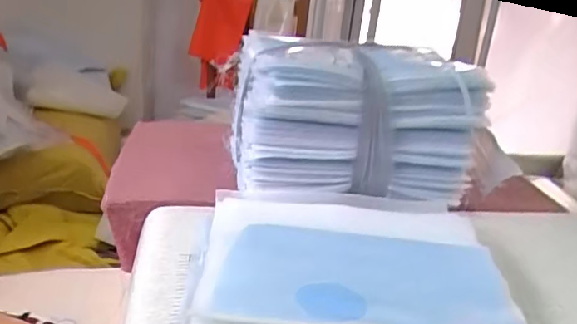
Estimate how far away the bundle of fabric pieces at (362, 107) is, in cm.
57.8
